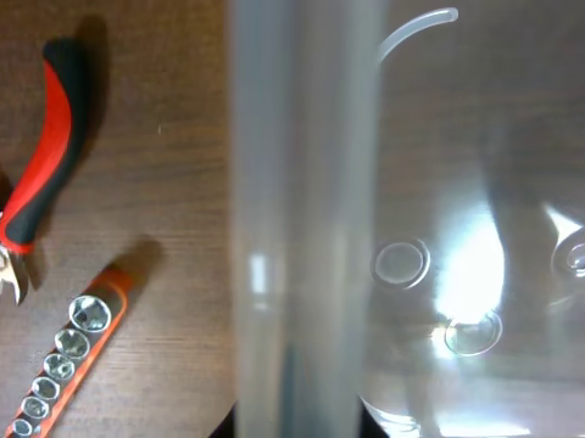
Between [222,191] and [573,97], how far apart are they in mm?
129

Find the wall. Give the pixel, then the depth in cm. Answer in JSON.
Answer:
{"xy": [301, 183], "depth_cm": 15.1}

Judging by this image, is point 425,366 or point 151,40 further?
point 425,366

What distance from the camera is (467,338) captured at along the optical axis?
164 mm

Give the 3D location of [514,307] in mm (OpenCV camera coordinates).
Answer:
(90, 36, 158)

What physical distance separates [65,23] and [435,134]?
5.43 inches

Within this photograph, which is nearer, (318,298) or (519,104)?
(519,104)

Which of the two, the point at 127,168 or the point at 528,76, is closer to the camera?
the point at 528,76

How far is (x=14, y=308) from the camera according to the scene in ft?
0.585

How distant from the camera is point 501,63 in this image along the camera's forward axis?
132mm

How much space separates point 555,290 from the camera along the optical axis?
0.154 metres

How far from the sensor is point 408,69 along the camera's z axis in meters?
0.135

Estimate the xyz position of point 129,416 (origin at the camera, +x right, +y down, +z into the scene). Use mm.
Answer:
(-78, 95, 190)

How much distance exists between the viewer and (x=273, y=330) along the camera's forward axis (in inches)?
6.66

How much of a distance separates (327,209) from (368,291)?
0.127 ft

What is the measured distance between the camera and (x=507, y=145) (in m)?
0.139

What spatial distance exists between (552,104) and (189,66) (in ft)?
0.420

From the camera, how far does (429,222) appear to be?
150 mm

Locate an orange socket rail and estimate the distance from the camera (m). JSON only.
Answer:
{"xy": [65, 353], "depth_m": 0.157}
